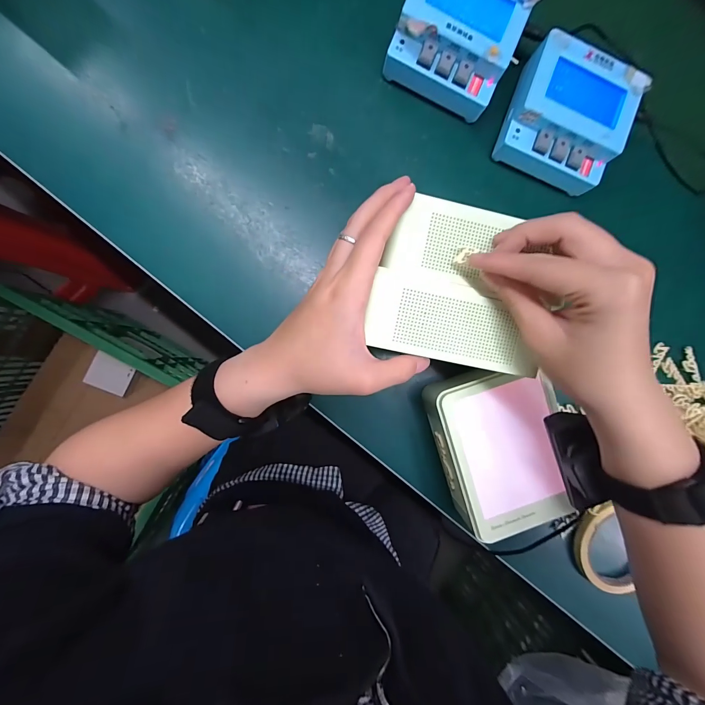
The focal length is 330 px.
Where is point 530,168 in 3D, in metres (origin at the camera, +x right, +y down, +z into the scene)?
(0.174, -0.179, 0.323)

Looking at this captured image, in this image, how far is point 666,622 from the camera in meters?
0.213

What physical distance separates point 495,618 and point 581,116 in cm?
112.3

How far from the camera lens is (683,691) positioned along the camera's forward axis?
20.2cm

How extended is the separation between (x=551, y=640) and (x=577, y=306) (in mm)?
935

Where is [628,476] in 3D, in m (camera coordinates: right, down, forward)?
(0.165, 0.074, 0.199)

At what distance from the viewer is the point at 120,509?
0.828 feet

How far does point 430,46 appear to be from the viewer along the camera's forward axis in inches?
11.39

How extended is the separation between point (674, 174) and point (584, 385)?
35.9cm

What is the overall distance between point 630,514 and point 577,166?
0.966ft

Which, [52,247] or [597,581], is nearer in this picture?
[597,581]

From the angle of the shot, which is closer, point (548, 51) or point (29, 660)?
point (29, 660)

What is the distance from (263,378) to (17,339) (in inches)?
33.64

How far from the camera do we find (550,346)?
0.192 m

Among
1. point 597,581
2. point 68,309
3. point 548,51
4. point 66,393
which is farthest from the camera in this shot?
point 66,393

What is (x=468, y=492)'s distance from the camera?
0.936ft

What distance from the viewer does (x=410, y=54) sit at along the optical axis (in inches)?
11.56

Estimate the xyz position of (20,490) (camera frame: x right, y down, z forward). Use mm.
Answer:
(-229, 95, 228)

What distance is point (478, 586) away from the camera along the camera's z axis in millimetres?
970

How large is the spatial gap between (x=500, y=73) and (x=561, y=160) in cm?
9.4

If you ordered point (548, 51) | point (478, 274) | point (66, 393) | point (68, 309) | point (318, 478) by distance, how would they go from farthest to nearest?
point (66, 393)
point (68, 309)
point (318, 478)
point (548, 51)
point (478, 274)

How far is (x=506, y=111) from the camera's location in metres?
0.328

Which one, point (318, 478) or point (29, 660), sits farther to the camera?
point (318, 478)
